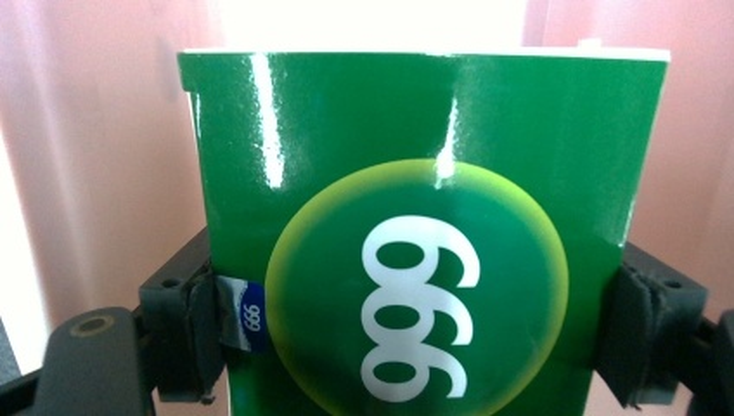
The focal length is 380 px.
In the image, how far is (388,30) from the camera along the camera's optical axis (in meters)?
0.170

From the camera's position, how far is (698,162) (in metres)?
0.201

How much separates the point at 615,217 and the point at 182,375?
0.083 m

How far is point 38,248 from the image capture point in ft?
0.614

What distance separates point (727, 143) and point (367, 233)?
0.777ft

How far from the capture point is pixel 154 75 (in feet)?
0.552

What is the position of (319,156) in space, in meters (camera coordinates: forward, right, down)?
(0.063, -0.008, -0.008)

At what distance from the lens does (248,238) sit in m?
0.068

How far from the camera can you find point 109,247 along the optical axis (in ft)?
0.624

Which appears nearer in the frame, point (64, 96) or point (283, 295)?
point (283, 295)

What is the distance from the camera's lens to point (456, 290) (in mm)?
68

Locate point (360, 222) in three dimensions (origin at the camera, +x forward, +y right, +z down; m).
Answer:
(0.065, -0.001, 0.003)

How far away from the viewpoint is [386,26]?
169 millimetres

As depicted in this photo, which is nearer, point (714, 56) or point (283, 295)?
point (283, 295)

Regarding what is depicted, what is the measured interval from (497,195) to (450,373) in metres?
0.036

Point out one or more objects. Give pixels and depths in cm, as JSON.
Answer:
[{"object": "green box", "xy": [423, 215], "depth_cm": 6.4}]

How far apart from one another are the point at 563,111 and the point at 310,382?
68 millimetres
